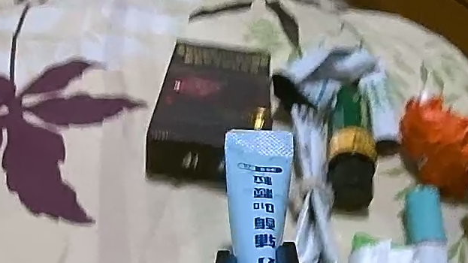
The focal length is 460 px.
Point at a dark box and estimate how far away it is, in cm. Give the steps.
Location: (212, 91)
Opposite edges: (155, 106), (271, 121)
Apparent span = sqrt((271 - 155)^2 + (121 - 106)^2) = 117 px
Real span ≈ 5.3 cm
Depth = focal length * real span / apparent span = 460 * 5.3 / 117 = 20.8 cm
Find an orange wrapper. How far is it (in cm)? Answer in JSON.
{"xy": [450, 149], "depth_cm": 21.3}
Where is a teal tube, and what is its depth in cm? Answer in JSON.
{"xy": [258, 158], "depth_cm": 14.4}
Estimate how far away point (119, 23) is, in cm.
29.7
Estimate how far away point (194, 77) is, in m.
0.23
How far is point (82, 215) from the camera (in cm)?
18.1
